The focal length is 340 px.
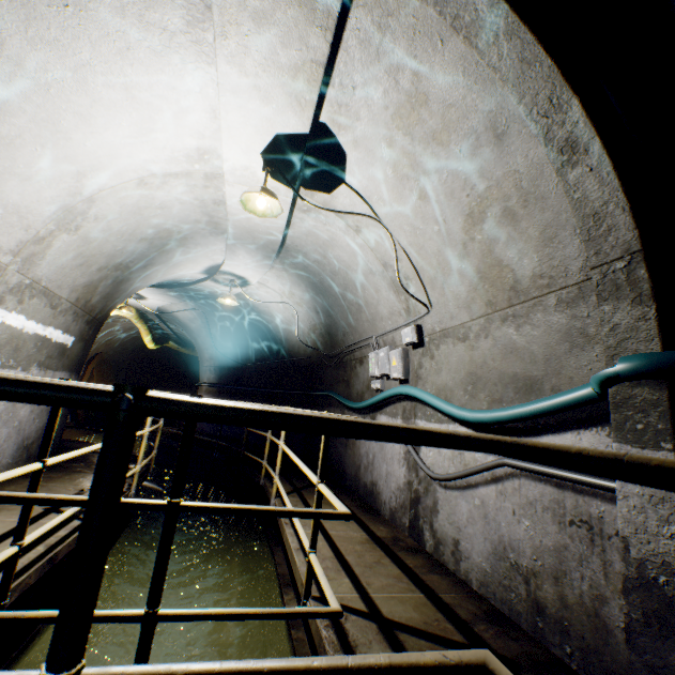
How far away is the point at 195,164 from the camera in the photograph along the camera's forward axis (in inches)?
152

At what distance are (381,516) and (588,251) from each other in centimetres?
394

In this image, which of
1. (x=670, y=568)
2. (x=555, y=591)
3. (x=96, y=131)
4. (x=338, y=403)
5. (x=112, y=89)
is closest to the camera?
(x=670, y=568)

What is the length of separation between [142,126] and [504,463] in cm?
427

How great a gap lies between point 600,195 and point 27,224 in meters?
4.59

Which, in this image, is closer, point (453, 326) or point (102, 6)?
point (102, 6)

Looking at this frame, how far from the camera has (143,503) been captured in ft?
5.25

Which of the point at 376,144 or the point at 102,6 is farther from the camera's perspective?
the point at 376,144

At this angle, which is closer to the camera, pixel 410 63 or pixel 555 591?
pixel 555 591

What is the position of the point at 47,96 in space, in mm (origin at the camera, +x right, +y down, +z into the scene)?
(-2175, -1803, 2554)

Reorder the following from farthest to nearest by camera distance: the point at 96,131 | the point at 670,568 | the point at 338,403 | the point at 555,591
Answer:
1. the point at 338,403
2. the point at 96,131
3. the point at 555,591
4. the point at 670,568

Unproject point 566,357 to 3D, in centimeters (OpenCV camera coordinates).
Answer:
(151, 13, 227)

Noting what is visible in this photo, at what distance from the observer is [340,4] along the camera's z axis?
7.10 feet

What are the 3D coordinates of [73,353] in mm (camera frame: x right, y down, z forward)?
(-3972, 240, 5112)

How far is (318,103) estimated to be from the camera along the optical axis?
118 inches

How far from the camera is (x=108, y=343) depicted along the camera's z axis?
14.0 metres

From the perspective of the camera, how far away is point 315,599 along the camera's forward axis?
232 cm

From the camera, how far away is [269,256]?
5.95m

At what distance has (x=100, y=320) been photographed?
568cm

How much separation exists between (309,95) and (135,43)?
130 centimetres

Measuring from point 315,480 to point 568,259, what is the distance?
7.72ft

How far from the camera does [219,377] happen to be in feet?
34.7

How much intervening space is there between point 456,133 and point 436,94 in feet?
0.97
